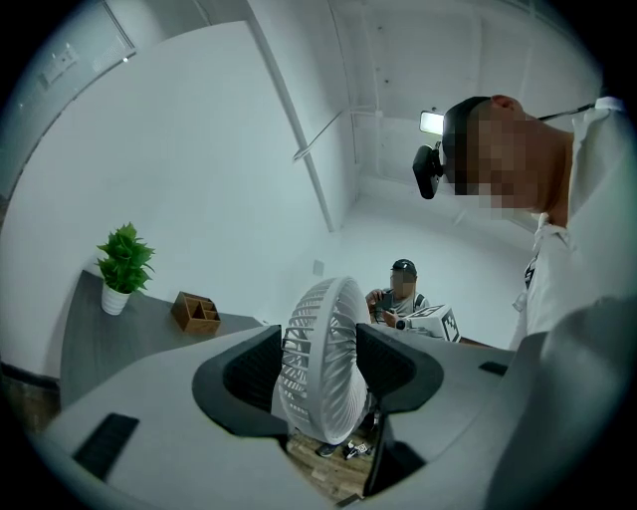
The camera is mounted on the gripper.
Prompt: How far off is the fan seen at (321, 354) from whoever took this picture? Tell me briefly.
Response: The fan seen at (321, 354) sits 72 millimeters from the camera.

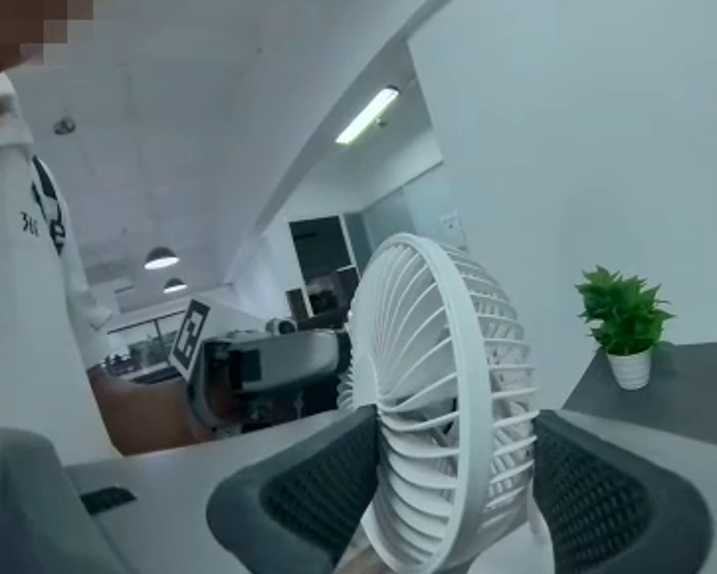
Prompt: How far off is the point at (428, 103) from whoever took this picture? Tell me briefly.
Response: The point at (428, 103) sits 1033 millimeters from the camera.

